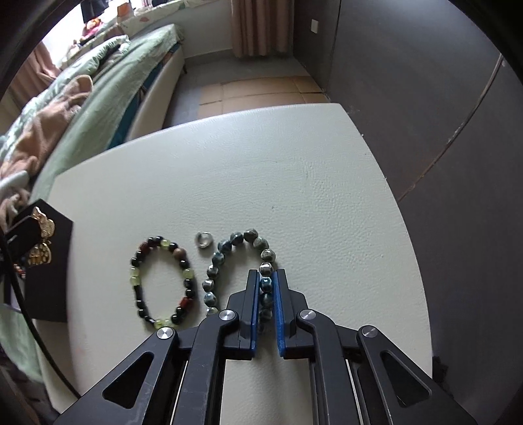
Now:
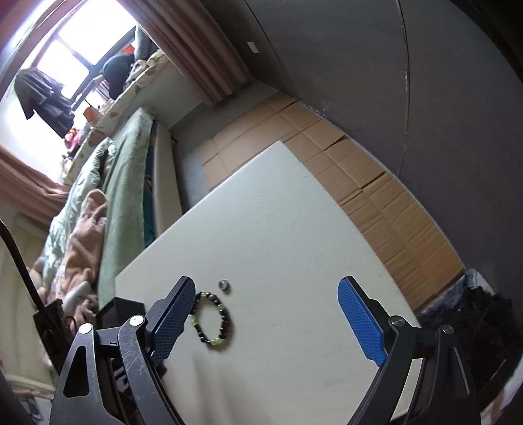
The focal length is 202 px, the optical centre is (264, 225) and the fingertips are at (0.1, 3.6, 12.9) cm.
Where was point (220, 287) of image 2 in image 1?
[197, 242]
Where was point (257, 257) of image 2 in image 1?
[265, 219]
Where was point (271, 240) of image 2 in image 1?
[292, 205]
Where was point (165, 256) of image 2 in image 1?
[128, 168]
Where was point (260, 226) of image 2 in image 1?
[280, 181]
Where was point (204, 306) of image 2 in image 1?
[160, 263]
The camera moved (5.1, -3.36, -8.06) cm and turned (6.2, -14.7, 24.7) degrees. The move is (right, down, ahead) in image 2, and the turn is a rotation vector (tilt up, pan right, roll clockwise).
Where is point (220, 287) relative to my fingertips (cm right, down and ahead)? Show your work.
Match in image 1: (197, 242)
Lens distortion: small
With the camera's turn undone = (197, 242) rotated by (-6.2, 14.7, -24.7) degrees = (266, 278)
Shift in x = 266 − 220 = 46 px
Pixels from centre = 266 − 264 = 2 px
Depth = (focal length × move right − pixels from centre × move ahead) / shift = (202 × 5.1 − 2 × (-8.06)) / 46 = (1030.2 − (-16.12)) / 46 = 1046.32 / 46 = 22.7 cm
Right of the camera ≈ -5.3 cm
Down from the camera ≈ 7.4 cm
Offset = (right, down, depth) − fingertips = (-5.3, 7.4, 22.7) − (0.1, 3.6, 12.9) = (-5.4, 3.8, 9.8) cm
If I closed now, would that point be between the fingertips? no
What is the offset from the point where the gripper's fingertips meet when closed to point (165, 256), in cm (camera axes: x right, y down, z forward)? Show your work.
Match in image 1: (128, 168)
Lens distortion: too large to triangulate
Depth ≈ 29.3 cm
Right of the camera ≈ -15.8 cm
Down from the camera ≈ 5.0 cm
Offset = (right, down, depth) − fingertips = (-15.8, 5.0, 29.3) − (0.1, 3.6, 12.9) = (-15.9, 1.4, 16.4) cm
If I closed now, would that point be between the fingertips? no
